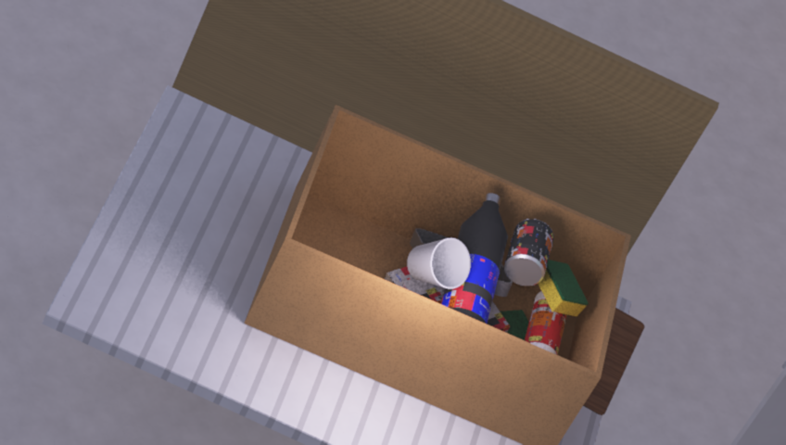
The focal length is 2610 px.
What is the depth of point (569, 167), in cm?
535.0
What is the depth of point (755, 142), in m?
6.99
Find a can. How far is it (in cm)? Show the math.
Location: (528, 252)
Endpoints: (520, 283), (538, 220)
Apparent span = sqrt((538 - 520)**2 + (283 - 220)**2) = 66 px
True span ~ 12.4 cm
Depth = focal length * true span / apparent span = 2610 * 12.4 / 66 = 490.4 cm
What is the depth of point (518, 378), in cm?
457.5
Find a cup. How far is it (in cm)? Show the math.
Location: (440, 263)
Endpoints: (410, 273), (469, 258)
Apparent span = sqrt((469 - 410)**2 + (273 - 258)**2) = 61 px
True span ~ 10.8 cm
Depth = focal length * true span / apparent span = 2610 * 10.8 / 61 = 462.1 cm
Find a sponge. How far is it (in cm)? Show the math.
Location: (562, 289)
Endpoints: (547, 263), (574, 315)
Apparent span = sqrt((574 - 547)**2 + (315 - 263)**2) = 59 px
True span ~ 10.7 cm
Depth = focal length * true span / apparent span = 2610 * 10.7 / 59 = 473.3 cm
